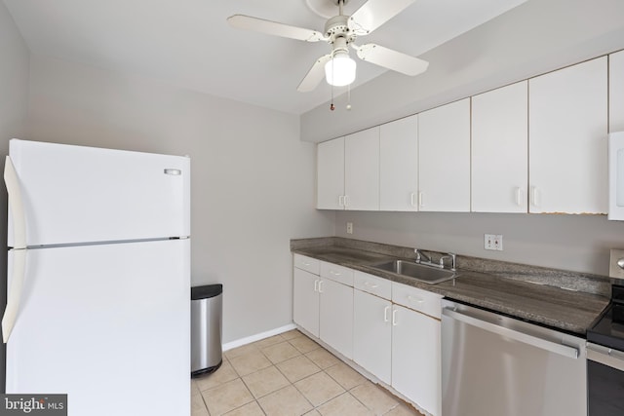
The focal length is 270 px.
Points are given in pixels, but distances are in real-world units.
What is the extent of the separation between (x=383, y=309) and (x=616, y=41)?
1.88 m

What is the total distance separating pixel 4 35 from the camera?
1426 millimetres

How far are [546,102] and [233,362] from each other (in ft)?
9.72

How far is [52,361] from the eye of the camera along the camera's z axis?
125 cm

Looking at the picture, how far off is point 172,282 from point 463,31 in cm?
223

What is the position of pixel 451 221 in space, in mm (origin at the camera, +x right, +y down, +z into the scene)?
(1168, 114, 2279)

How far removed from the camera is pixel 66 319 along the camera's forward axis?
1.27 m

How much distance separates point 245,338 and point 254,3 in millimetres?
2766

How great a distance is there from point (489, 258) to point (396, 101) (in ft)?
4.45

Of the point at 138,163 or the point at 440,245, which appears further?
the point at 440,245

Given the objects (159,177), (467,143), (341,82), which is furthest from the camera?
(467,143)

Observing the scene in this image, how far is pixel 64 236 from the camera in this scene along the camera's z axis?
1.28m

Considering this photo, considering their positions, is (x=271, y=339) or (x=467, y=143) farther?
(x=271, y=339)

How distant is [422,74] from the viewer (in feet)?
5.99

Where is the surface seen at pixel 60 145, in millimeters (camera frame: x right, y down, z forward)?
(-1162, -289, 1264)

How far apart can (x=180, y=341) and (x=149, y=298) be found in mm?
315

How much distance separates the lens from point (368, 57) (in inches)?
53.1

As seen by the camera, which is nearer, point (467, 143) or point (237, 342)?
point (467, 143)

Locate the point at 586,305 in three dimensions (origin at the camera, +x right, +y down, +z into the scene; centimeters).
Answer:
(140, 50, 140)

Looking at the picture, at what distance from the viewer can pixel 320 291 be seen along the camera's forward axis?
2.64 m

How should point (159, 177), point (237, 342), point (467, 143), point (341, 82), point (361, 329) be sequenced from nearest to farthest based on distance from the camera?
point (341, 82)
point (159, 177)
point (467, 143)
point (361, 329)
point (237, 342)

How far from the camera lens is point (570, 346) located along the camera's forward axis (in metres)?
1.17

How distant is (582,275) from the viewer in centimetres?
162
